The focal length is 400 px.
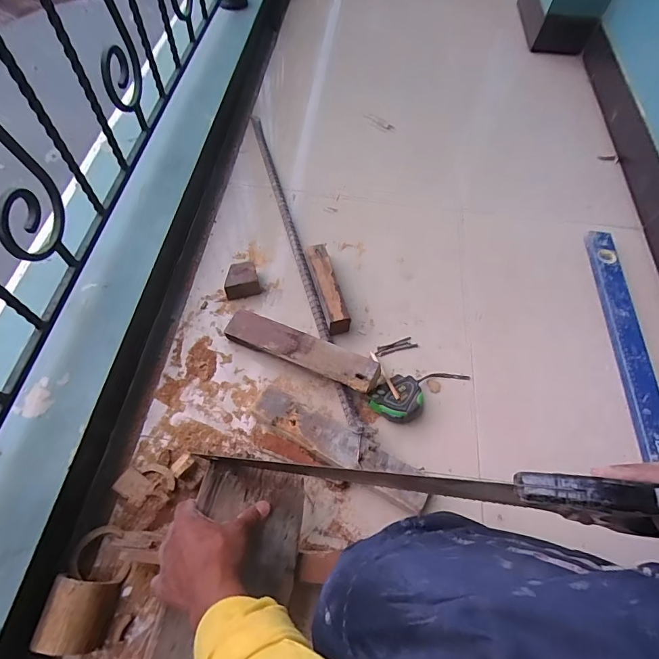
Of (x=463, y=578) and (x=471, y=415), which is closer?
(x=463, y=578)

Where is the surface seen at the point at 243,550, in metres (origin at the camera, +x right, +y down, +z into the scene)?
(-0.089, 0.228, 0.415)

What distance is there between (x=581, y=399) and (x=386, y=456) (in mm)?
385

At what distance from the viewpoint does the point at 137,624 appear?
1.733ft

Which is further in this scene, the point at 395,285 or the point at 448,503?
the point at 395,285

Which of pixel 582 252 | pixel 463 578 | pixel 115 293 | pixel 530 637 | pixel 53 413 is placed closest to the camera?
pixel 530 637

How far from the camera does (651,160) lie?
0.981 metres

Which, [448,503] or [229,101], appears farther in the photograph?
[229,101]

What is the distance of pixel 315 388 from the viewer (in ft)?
2.317

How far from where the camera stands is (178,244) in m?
0.799

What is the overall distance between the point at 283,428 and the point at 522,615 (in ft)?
1.358

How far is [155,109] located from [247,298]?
1.470ft

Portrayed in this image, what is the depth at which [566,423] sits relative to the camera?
2.285 ft

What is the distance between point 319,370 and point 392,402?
5.16 inches

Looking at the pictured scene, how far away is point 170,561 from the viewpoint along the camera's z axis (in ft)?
1.367

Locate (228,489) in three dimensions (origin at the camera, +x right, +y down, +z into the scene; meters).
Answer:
(-0.125, 0.197, 0.496)

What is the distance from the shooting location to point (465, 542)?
1.273ft

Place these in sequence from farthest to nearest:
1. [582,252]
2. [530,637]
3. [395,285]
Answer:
[582,252] > [395,285] > [530,637]

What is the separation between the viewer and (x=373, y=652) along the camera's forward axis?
1.062ft

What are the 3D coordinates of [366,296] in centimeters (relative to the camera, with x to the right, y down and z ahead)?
(7.3, -6.5, 79.9)

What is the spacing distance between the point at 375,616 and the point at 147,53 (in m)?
0.990

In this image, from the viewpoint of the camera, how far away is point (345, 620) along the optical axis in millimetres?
337

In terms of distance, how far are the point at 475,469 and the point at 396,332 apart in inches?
10.71
